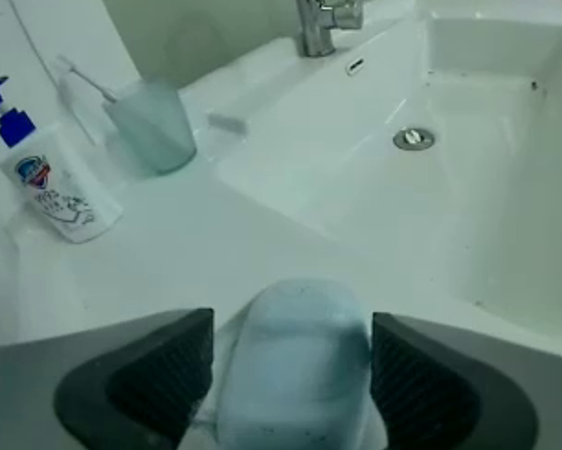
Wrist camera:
Input: What's the range from the camera to point (269, 129)? (in mm) A rough figure will do.
Output: ~311 mm.
Input: Which is farther from the spot the photo was taken from, the pump bottle at pixel (54, 179) or point (504, 54)?
Output: Point (504, 54).
Input: What's the camera depth reading for the cup at pixel (153, 123)? (in mm) A rough figure will do.
Output: ~248 mm.
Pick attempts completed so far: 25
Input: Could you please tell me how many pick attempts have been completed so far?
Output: 25 pick attempts
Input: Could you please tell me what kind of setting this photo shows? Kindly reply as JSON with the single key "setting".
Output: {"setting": "bathroom sink area"}
Input: Point (327, 41) nearer to the lens than point (425, 109)? (yes/no)
Output: Yes.
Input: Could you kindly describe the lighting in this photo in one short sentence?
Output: The lighting is rather dim, with a slight greenish tint.
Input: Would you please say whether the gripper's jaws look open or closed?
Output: They look open.
